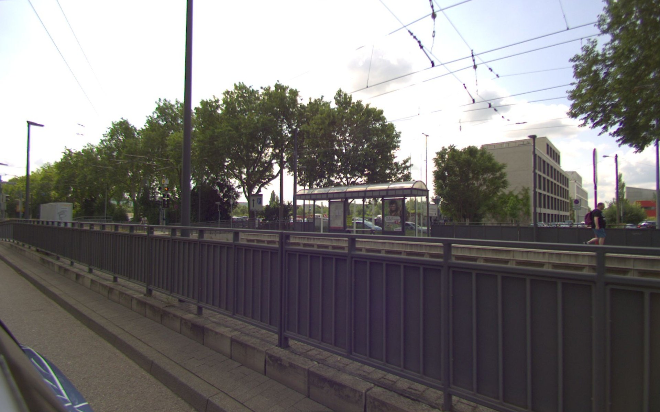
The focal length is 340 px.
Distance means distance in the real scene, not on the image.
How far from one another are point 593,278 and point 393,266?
6.05 metres

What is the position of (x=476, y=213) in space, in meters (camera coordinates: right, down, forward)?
(17.66, 0.91, 39.83)

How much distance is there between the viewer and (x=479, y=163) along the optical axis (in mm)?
34911

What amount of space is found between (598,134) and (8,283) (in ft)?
88.7

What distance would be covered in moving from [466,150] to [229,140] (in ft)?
81.1

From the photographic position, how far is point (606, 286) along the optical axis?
29.6 ft

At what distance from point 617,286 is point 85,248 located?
496 inches

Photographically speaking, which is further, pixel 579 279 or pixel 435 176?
pixel 435 176

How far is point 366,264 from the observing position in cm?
1355

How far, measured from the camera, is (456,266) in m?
12.5

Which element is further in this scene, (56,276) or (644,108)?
(644,108)

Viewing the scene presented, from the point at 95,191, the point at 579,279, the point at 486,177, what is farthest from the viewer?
the point at 95,191

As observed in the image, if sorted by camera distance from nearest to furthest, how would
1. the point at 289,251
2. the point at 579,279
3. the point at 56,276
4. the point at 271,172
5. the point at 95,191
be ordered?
the point at 56,276 → the point at 579,279 → the point at 289,251 → the point at 271,172 → the point at 95,191

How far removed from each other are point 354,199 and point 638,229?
13.0 metres

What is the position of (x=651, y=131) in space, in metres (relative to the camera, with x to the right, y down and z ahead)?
(16.34, -3.58, 17.14)

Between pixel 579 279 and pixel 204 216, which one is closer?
pixel 579 279

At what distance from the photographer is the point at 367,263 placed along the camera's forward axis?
13881 millimetres

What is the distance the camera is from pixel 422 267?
12.5 metres

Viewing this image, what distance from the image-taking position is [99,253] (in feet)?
20.2

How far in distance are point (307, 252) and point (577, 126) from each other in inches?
699

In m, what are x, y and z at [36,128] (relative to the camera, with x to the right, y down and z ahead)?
(-11.31, -2.92, 13.47)

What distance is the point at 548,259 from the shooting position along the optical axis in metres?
10.7

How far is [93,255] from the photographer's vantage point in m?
6.51
